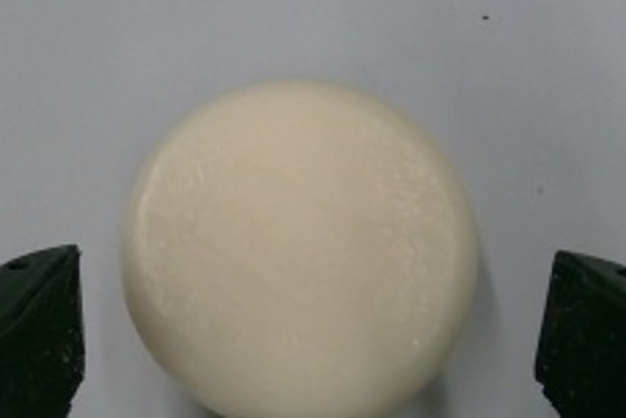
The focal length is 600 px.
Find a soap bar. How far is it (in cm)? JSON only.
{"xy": [303, 257], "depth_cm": 10.0}
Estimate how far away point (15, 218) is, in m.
0.143
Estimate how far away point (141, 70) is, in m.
0.151
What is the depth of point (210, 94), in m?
0.149
